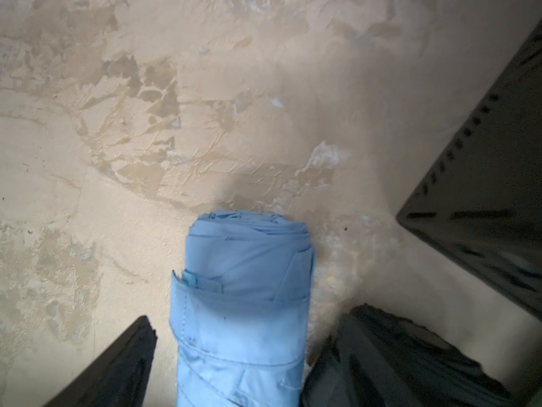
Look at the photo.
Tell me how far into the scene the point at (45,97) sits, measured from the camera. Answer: 0.189 meters.
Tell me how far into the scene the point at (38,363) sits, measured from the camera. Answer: 0.175 meters.
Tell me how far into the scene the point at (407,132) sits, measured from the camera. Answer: 0.144 meters.
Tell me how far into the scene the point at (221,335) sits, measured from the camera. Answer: 0.109 meters.
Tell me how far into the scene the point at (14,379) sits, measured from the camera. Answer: 0.178 meters.
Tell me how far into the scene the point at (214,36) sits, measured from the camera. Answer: 0.167 meters.
